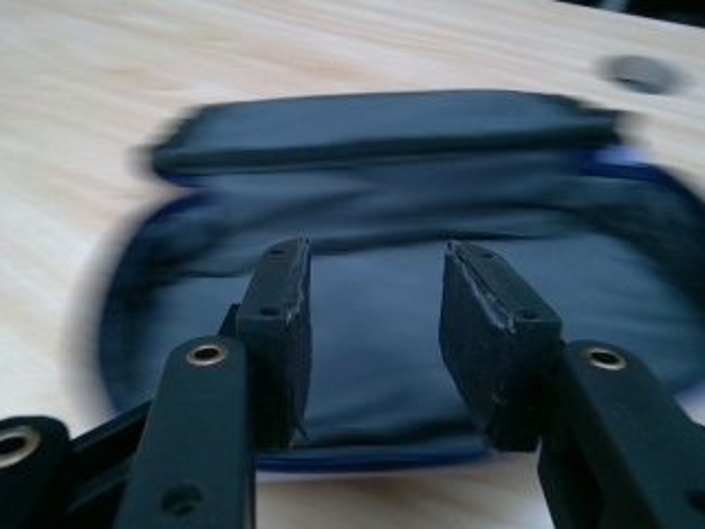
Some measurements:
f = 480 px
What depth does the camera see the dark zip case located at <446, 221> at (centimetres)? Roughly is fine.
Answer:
23 cm
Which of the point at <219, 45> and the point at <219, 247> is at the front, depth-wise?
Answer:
the point at <219, 247>
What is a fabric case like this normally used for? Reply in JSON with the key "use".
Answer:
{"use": "storing and carrying small items"}
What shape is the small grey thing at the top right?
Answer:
Round, like a disc.
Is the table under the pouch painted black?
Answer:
No, it's light wood-coloured.
